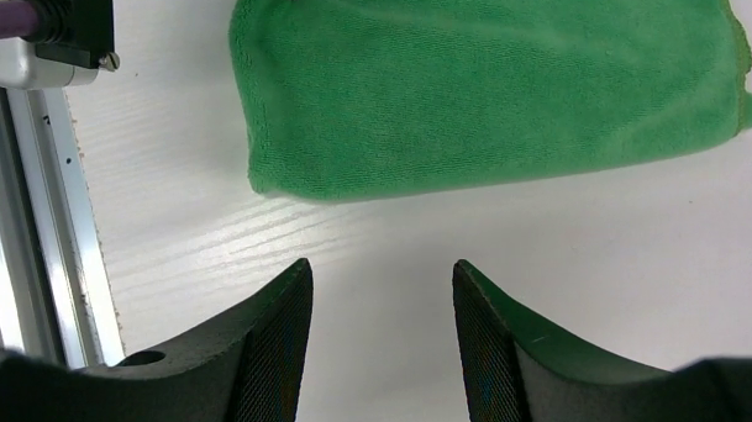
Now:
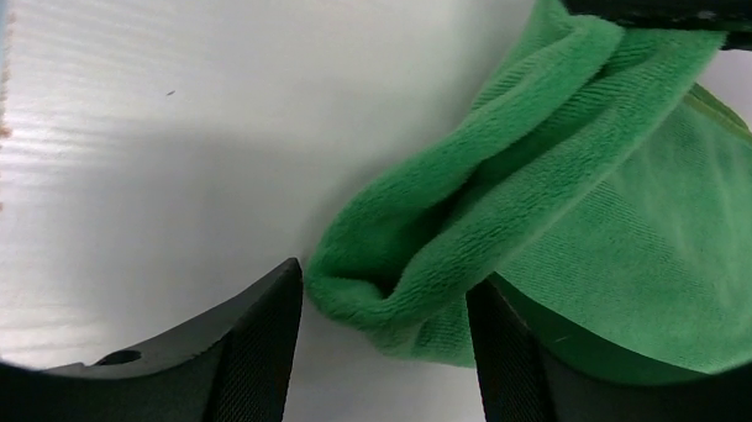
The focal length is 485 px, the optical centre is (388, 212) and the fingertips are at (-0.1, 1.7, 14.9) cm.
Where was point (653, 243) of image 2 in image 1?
[512, 48]
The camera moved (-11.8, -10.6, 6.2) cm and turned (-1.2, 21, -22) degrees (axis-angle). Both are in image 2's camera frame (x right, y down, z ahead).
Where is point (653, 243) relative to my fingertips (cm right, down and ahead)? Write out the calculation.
Match in image 1: (512, 48)
Lens distortion: small
Without the rotation = (512, 48) rotated by (1.2, -21, 22) degrees = (388, 68)
Disparity in x = 388 - 653 = -265 px
Pixels from centre = 388 - 388 = 0 px
Depth = (focal length · move right - pixels from centre · move ahead) / disparity = (485 · (-11.8) - 0 · 6.2) / (-265) = (-5723 - 0) / (-265) = -5723 / (-265) = 21.6 cm
Right of the camera ≈ 12.0 cm
Down from the camera ≈ 1.4 cm
Offset = (right, down, depth) - fingertips = (12.0, 1.4, 21.6) - (-0.1, 1.7, 14.9) = (12.1, -0.3, 6.7) cm
Between the fingers? no
